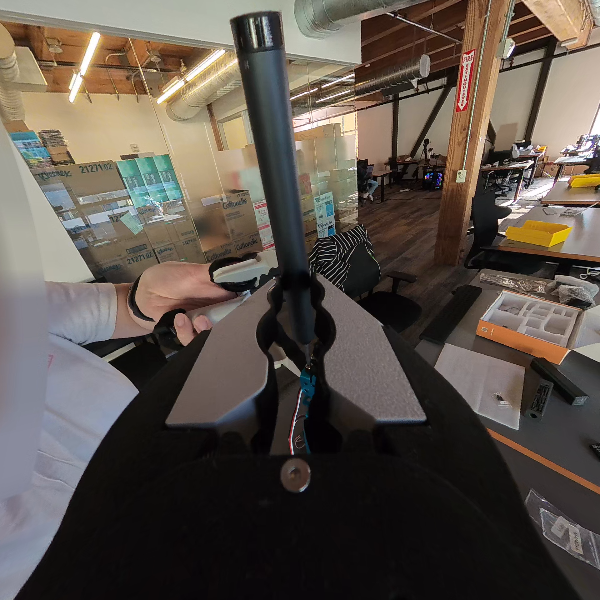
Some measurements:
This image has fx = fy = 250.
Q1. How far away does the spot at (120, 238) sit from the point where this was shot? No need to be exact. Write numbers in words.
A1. two hundred one centimetres

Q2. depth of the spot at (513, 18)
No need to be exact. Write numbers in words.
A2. four hundred seventy-two centimetres

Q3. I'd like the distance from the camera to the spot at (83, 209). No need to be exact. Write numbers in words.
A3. one hundred eighty-one centimetres

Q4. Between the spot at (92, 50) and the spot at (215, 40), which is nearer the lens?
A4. the spot at (215, 40)

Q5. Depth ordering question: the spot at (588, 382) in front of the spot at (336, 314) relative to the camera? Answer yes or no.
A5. no

